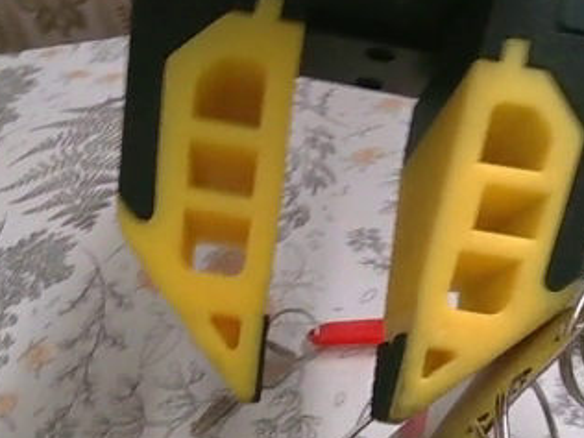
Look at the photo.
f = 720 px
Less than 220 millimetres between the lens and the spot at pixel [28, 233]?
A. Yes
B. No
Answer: B. No
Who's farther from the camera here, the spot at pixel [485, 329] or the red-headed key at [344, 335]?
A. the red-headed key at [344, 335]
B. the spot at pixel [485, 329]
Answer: A. the red-headed key at [344, 335]
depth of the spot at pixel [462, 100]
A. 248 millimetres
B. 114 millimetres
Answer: B. 114 millimetres
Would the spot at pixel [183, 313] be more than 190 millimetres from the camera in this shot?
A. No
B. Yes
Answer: A. No
